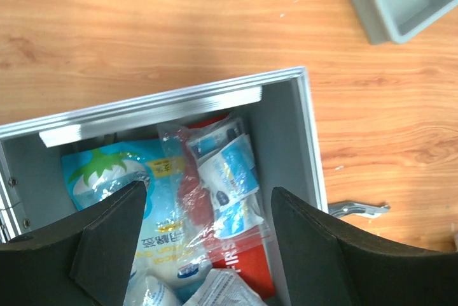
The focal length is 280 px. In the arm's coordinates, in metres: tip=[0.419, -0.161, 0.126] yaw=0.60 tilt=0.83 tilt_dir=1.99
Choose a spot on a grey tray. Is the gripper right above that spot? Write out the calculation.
Grey tray: pixel (384, 25)
Where the gripper would land: (190, 173)
Offset right in the picture ~ 0.172 m
Offset up in the picture ~ 0.131 m
Picture right, in the arm's axes = (cos(yaw), sin(yaw)) = (cos(0.60), sin(0.60)) = (0.825, 0.565)
Picture up, in the arm's axes = (-sin(yaw), cos(yaw)) = (-0.565, 0.825)
Move = offset right * picture right + offset up * picture up = 0.172 * (0.825, 0.565) + 0.131 * (-0.565, 0.825) = (0.068, 0.205) m
Goal = tip + move = (0.419, -0.161) + (0.068, 0.205) = (0.487, 0.044) m
Distance to move = sqrt(0.068**2 + 0.205**2) = 0.216 m
Lined up (within 0.02 m)? 0.216 >= 0.02, so no
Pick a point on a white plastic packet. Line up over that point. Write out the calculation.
White plastic packet: pixel (224, 290)
Where the gripper would land: (190, 173)
Offset right in the picture ~ 0.034 m
Offset up in the picture ~ -0.107 m
Picture right, in the arm's axes = (cos(yaw), sin(yaw)) = (cos(0.60), sin(0.60)) = (0.825, 0.565)
Picture up, in the arm's axes = (-sin(yaw), cos(yaw)) = (-0.565, 0.825)
Move = offset right * picture right + offset up * picture up = 0.034 * (0.825, 0.565) + (-0.107) * (-0.565, 0.825) = (0.089, -0.069) m
Goal = tip + move = (0.419, -0.161) + (0.089, -0.069) = (0.508, -0.230) m
Distance to move = sqrt(0.089**2 + (-0.069)**2) = 0.113 m
Lined up before the move (within 0.02 m)? 0.113 >= 0.02, so no
